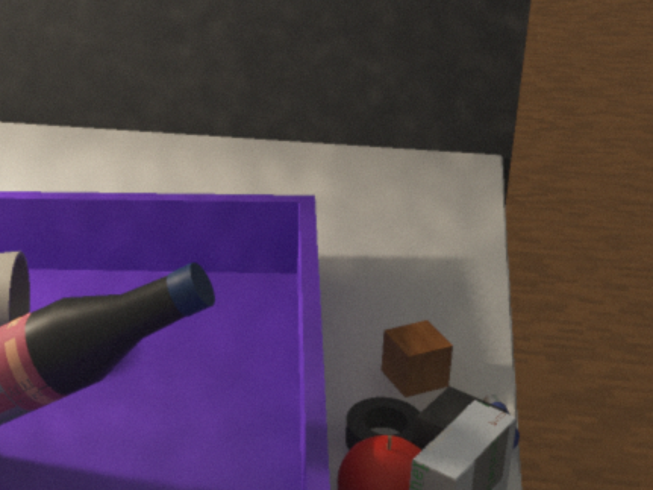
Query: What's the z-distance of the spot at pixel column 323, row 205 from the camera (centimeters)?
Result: Somewhere near 117.9 centimeters.
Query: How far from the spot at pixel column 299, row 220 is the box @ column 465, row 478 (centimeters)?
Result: About 37.5 centimeters, straight-line.
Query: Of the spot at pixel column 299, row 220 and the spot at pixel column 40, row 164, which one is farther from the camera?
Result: I'd go with the spot at pixel column 40, row 164.
